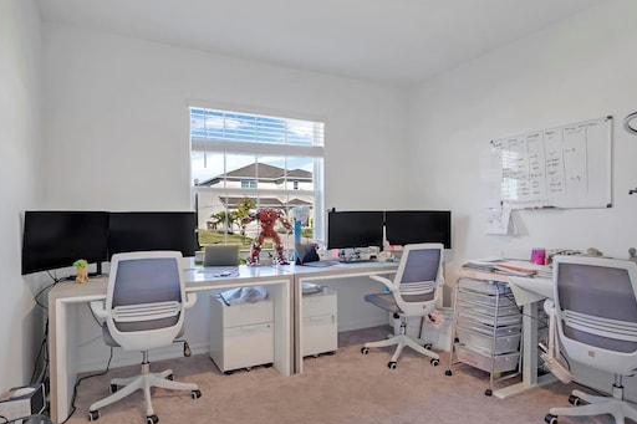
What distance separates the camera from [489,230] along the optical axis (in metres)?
3.58

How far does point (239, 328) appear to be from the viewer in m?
3.01

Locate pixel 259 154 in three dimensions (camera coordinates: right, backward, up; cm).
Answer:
(-59, -385, 56)

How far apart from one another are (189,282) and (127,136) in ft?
4.74

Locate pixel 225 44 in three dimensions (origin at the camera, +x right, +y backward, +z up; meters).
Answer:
(-0.80, -3.36, 1.44)

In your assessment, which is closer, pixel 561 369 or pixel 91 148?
pixel 561 369

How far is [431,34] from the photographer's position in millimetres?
3261

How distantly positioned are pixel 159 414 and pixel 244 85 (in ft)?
9.24

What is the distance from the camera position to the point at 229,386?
2.76m

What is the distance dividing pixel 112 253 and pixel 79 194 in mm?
587

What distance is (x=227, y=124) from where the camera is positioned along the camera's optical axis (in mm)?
3676

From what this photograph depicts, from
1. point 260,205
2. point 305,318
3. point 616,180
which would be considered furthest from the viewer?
point 260,205

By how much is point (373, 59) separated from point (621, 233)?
2.46m

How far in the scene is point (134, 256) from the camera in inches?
89.5

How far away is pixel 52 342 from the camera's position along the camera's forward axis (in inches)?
87.2

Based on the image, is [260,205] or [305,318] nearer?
[305,318]

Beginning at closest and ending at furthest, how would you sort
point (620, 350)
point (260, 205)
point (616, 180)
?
point (620, 350), point (616, 180), point (260, 205)

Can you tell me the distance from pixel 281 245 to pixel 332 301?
2.29 ft

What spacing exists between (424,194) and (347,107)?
1278 mm

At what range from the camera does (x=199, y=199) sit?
3.58m

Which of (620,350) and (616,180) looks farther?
(616,180)

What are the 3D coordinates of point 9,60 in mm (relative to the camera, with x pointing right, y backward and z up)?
(-1712, -2130, 838)

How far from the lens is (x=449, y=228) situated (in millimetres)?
3892
